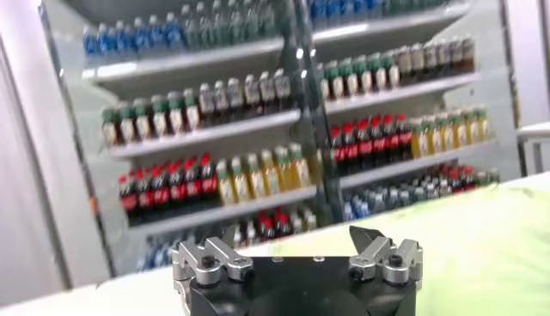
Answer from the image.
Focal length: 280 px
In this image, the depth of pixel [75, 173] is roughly 130cm.
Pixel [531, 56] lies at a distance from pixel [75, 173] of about 238cm.
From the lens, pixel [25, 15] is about 118cm away.
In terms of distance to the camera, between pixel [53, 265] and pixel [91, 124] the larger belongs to pixel [53, 265].
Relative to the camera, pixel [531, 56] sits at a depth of 150cm.
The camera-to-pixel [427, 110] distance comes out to 136cm.
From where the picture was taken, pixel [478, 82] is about 145cm away.
